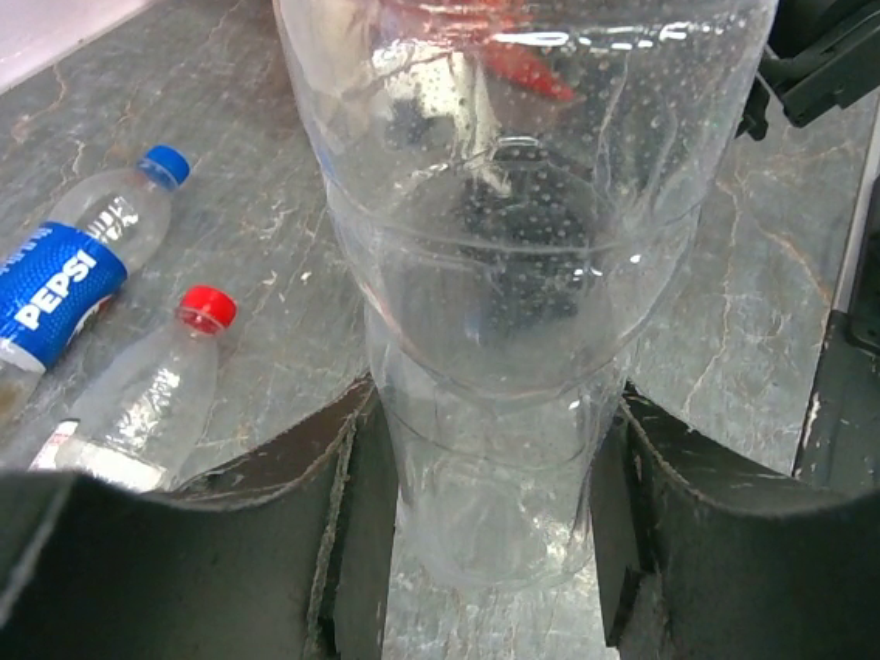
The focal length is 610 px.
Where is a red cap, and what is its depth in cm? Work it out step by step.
Location: (208, 302)
Edge pixels: (198, 328), (217, 290)
Span in pixels = sqrt((217 - 198)^2 + (328 - 290)^2) = 42 px
Physical span ≈ 2.5 cm
Depth = focal length * physical span / span in pixels = 610 * 2.5 / 42 = 36.3 cm
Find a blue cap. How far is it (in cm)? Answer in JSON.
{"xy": [163, 155], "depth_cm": 43.5}
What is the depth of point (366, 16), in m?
0.07
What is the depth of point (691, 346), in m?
0.43
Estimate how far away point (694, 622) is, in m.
0.07
